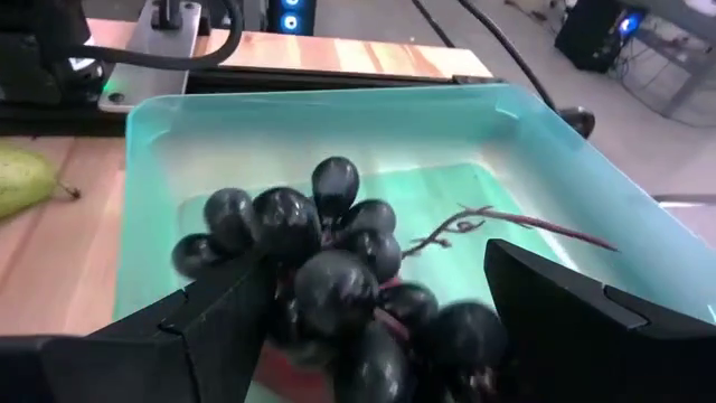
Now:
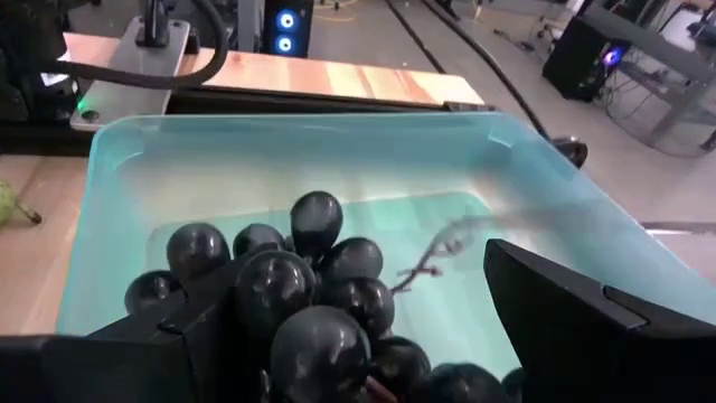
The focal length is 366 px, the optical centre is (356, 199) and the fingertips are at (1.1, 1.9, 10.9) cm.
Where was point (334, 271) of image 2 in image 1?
[351, 229]
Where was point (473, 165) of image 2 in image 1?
[481, 136]
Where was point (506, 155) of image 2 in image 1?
[513, 126]
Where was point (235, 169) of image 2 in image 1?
[255, 144]
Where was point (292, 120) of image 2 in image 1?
[307, 97]
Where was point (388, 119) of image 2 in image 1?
[399, 93]
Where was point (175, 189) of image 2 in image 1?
[200, 164]
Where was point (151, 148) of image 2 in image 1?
[178, 126]
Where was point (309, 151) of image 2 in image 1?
[324, 126]
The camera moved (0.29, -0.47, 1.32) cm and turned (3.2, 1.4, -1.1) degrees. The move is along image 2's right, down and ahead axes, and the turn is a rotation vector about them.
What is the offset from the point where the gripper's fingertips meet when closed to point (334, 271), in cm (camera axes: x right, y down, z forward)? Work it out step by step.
In image 1: (351, 229)
Lens distortion: small
With the camera's turn undone = (351, 229) rotated by (-3.2, -1.4, 1.1) degrees = (341, 250)
Parallax in y = 250 − 271 = -21 px
Pixels from centre = 250 − 199 = 51 px
Depth = (focal length × move down − pixels from centre × move ahead) ÷ parallax = (366 × (-0.47) − 51 × 1.32) ÷ (-21) = (-172.02 − 67.32) ÷ (-21) = -239.34 ÷ (-21) = 11.4 cm
Right of the camera = (x − centre x) × depth ÷ focal length = (334 − 356) × 11.4 ÷ 366 = -0.7 cm
Down from the camera = (y − centre y) × depth ÷ focal length = (271 − 199) × 11.4 ÷ 366 = 2.2 cm
From the fingertips = (right, down, depth) − fingertips = (-0.7, 2.2, 11.4) − (1.1, 1.9, 10.9) = (-1.8, 0.3, 0.5) cm
Between the fingers? yes
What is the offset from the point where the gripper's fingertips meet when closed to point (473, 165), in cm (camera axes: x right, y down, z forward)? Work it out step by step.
In image 1: (481, 136)
Lens distortion: small
With the camera's turn undone = (481, 136) rotated by (-3.2, -1.4, 1.1) degrees = (471, 160)
Parallax in y = 160 − 165 = -5 px, too small to triangulate
Estimated depth ≈ 27.9 cm
Right of the camera = (x − centre x) × depth ÷ focal length = (473 − 356) × 27.9 ÷ 366 = 8.9 cm
Down from the camera = (y − centre y) × depth ÷ focal length = (165 − 199) × 27.9 ÷ 366 = -2.6 cm
From the fingertips = (right, down, depth) − fingertips = (8.9, -2.6, 27.9) − (1.1, 1.9, 10.9) = (7.8, -4.5, 17.0) cm
Between the fingers? no
